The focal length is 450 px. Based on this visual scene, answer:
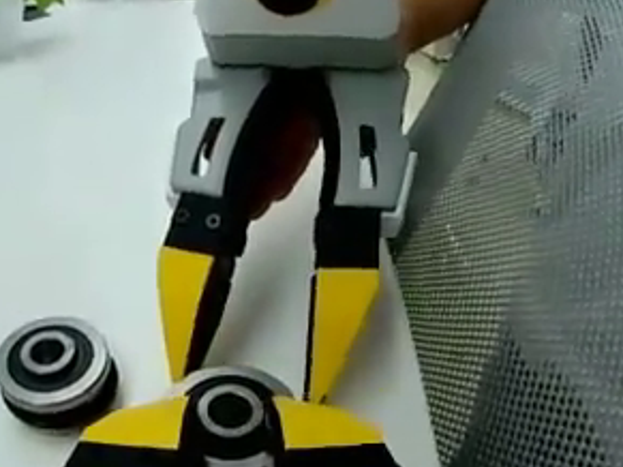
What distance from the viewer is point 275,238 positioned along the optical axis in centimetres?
24.1

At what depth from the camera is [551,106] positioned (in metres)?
0.199

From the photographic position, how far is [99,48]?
2.202 feet

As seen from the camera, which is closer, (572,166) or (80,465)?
(80,465)

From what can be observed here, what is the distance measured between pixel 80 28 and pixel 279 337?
102.9 centimetres

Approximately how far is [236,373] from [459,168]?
0.571ft

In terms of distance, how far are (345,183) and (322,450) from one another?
96 mm

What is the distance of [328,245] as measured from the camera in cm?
15.2

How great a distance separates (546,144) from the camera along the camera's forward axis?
0.642ft

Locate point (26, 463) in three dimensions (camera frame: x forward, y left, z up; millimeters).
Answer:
(111, 88, -78)

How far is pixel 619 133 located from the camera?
159 mm

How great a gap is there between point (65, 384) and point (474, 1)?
312 millimetres

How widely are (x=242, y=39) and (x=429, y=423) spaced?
15.9 cm

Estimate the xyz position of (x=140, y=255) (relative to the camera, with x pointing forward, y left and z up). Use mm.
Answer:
(214, 85, -12)

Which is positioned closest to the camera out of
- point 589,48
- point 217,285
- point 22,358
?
point 22,358

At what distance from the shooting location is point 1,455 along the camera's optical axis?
0.362 feet

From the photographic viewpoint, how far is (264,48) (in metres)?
0.164

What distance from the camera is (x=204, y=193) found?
162 millimetres

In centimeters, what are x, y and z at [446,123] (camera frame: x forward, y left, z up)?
(27.4, -8.7, 6.8)

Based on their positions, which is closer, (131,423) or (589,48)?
(131,423)

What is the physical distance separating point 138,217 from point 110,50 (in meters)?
0.553

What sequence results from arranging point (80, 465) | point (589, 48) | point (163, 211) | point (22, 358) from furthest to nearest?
point (163, 211) → point (589, 48) → point (22, 358) → point (80, 465)

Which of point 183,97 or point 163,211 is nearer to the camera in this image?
point 163,211
